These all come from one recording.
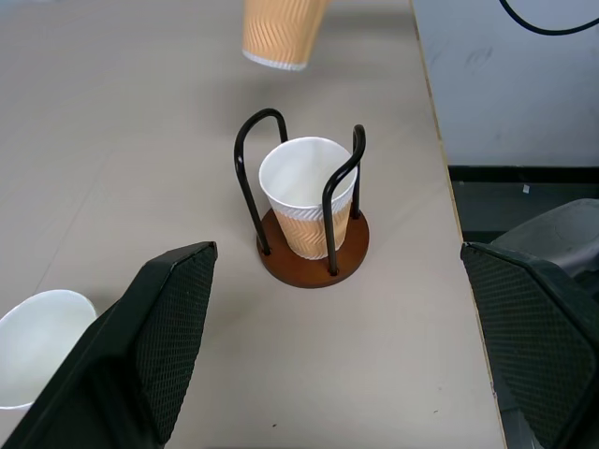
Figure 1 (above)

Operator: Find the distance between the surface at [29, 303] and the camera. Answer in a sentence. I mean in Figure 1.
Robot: The z-distance from the camera to the surface at [29, 303] is 9.7 inches.
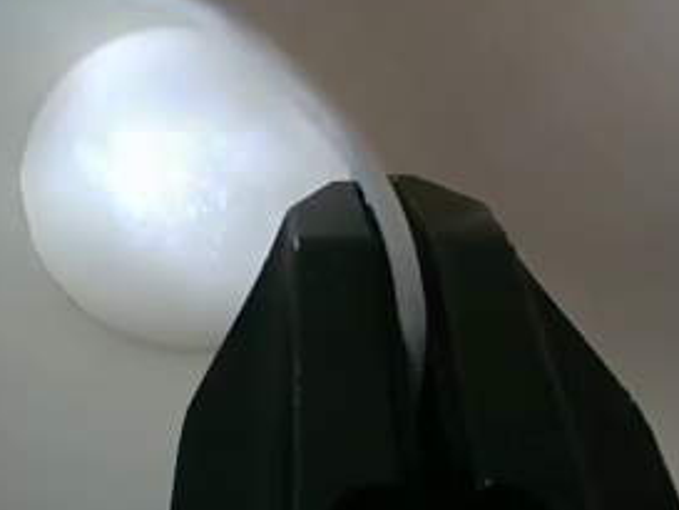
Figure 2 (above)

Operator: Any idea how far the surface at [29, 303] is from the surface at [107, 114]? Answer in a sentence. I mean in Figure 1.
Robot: The Euclidean distance from the surface at [29, 303] to the surface at [107, 114] measures 13.1 inches.
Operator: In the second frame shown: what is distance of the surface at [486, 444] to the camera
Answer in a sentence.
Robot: Looking through the camera, the surface at [486, 444] is about 2.5 inches away.
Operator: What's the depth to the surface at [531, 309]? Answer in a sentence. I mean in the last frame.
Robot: The picture puts the surface at [531, 309] at a depth of 2.8 inches.
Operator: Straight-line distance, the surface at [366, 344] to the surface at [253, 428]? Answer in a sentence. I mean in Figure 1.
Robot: As the crow flies, the surface at [366, 344] to the surface at [253, 428] is 4.2 inches.
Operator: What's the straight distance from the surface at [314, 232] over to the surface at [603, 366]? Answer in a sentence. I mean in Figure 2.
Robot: The Euclidean distance from the surface at [314, 232] to the surface at [603, 366] measures 0.9 inches.
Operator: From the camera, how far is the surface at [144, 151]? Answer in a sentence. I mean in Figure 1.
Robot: By my estimate, the surface at [144, 151] is 17.5 inches from the camera.
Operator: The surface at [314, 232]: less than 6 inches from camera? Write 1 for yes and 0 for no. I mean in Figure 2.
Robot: 1
